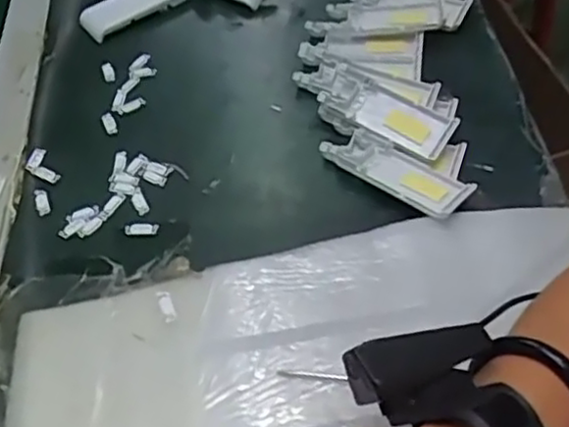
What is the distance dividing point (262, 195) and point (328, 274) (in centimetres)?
9.9

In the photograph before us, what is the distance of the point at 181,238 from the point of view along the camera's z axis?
0.504m

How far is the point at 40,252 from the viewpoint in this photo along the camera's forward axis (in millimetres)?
496

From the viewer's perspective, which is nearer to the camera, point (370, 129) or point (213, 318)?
point (213, 318)

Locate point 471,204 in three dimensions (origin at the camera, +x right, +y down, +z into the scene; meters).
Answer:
(0.134, -0.006, 0.495)

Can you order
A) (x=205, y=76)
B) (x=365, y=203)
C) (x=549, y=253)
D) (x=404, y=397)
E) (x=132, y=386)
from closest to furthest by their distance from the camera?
(x=404, y=397), (x=132, y=386), (x=549, y=253), (x=365, y=203), (x=205, y=76)

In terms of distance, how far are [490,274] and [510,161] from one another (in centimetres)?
10.5

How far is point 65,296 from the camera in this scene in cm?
47.0

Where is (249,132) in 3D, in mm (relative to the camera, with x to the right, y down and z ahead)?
(-28, -65, 557)

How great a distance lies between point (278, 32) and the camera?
629 millimetres

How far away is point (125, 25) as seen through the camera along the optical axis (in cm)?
65.1

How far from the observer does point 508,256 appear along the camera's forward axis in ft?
1.517

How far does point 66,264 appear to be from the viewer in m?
0.491

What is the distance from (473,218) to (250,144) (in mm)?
182

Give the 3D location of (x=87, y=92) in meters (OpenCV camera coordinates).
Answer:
(-0.169, -0.104, 0.600)

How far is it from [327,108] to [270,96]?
0.192 feet

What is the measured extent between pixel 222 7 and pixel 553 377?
1.530ft

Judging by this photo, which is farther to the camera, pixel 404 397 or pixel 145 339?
pixel 145 339

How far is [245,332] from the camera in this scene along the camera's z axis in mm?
438

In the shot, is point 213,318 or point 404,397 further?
point 213,318

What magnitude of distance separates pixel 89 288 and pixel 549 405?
29.8 cm

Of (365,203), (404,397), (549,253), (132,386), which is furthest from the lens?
(365,203)

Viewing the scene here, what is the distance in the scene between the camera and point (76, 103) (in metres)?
0.591
